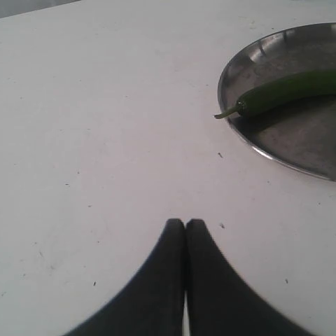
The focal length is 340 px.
[request] Pixel (220,289) from pixel (175,57), distance?
1. 0.214 m 2. 0.417 m
[reply] 2.
[request] How far away does pixel (175,57) sit from the point where this was shot?
1. 0.455 m 2. 0.953 m
[reply] 1.
[request] What's the distance to pixel (230,315) from the camera position?
1. 0.284 m 2. 0.136 m 3. 0.066 m
[reply] 3.
[request] Who's farther from the camera here, pixel (220,289) or pixel (293,123)?
1. pixel (220,289) 2. pixel (293,123)
[reply] 2.
